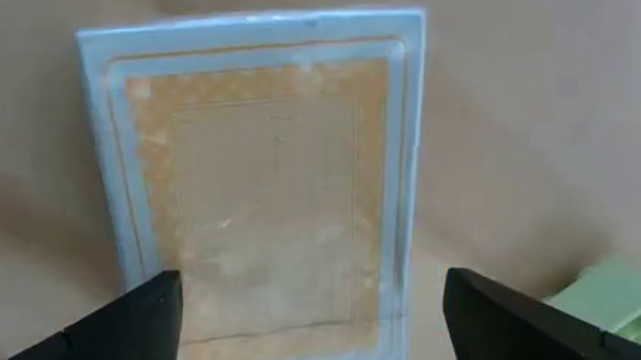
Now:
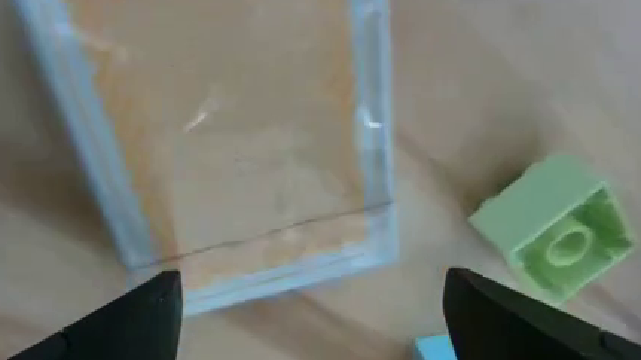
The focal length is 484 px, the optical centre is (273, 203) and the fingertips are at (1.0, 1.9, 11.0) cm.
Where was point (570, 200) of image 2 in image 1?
[630, 309]
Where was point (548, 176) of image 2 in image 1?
[603, 282]
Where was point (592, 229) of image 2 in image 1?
out of view
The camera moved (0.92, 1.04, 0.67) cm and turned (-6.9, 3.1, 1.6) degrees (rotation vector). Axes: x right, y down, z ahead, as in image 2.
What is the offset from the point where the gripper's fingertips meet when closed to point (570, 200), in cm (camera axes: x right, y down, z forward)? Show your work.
In image 1: (630, 309)
Lens distortion: small
Without the rotation = (630, 309) rotated by (6.9, -3.1, -1.6) degrees = (587, 237)
Disparity in y = 237 - 200 = 37 px
Pixels from centre = 237 - 203 = 34 px
Depth = (focal length · move down - pixels from centre · move ahead) / disparity = (484 · 1.04 - 34 · 0.67) / 37 = (503.36 - 22.78) / 37 = 480.58 / 37 = 13.0 cm
Right of the camera = (x - centre x) · depth / focal length = (570 - 273) · 13.0 / 484 = 8.0 cm
Down from the camera = (y - centre y) · depth / focal length = (200 - 203) · 13.0 / 484 = -0.1 cm
Offset = (right, down, depth) - fingertips = (8.0, -0.1, 13.0) - (1.0, 1.9, 11.0) = (7.0, -2.0, 2.0) cm
If I closed now, would that point be between the fingertips? no
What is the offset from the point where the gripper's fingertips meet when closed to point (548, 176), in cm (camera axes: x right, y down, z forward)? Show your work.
In image 1: (603, 282)
Lens distortion: small
Without the rotation = (603, 282) rotated by (6.9, -3.1, -1.6) degrees = (564, 213)
Disparity in y = 213 - 176 = 37 px
Pixels from centre = 213 - 203 = 10 px
Depth = (focal length · move down - pixels from centre · move ahead) / disparity = (484 · 1.04 - 10 · 0.67) / 37 = (503.36 - 6.7) / 37 = 496.66 / 37 = 13.4 cm
Right of the camera = (x - centre x) · depth / focal length = (548 - 273) · 13.4 / 484 = 7.6 cm
Down from the camera = (y - centre y) · depth / focal length = (176 - 203) · 13.4 / 484 = -0.7 cm
Offset = (right, down, depth) - fingertips = (7.6, -0.7, 13.4) - (1.0, 1.9, 11.0) = (6.6, -2.6, 2.4) cm
If I closed now, would that point be between the fingertips? no
